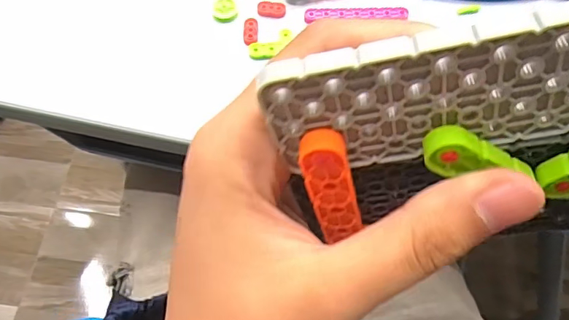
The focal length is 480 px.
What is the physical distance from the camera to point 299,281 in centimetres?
12.5

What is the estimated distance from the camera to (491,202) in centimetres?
11.4

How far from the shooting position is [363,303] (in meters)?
0.12

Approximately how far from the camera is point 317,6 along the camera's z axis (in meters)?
0.41

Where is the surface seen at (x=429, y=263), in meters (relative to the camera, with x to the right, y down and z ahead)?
(0.036, 0.026, 0.119)

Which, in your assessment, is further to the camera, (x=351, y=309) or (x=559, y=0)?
(x=559, y=0)

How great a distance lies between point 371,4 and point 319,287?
1.104 ft

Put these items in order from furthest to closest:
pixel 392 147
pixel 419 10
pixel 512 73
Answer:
1. pixel 419 10
2. pixel 392 147
3. pixel 512 73

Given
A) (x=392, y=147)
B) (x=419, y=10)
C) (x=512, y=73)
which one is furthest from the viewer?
(x=419, y=10)

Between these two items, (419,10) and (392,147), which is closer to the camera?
(392,147)

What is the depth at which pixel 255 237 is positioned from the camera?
130mm

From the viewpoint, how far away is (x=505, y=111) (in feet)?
0.40

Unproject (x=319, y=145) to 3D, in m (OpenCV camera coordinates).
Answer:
(0.009, -0.004, 0.122)

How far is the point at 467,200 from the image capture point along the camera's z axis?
0.381ft

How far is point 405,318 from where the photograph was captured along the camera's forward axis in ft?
1.41

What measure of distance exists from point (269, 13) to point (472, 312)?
1.045 feet

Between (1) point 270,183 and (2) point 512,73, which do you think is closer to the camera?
(2) point 512,73

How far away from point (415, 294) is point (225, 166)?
35.9 cm

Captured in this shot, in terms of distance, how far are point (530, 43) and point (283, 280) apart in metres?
0.08

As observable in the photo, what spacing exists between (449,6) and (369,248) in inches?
13.73

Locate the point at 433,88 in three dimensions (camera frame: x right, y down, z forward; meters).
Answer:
(0.036, -0.017, 0.115)

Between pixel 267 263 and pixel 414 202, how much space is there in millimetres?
42

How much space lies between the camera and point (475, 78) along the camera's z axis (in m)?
0.11
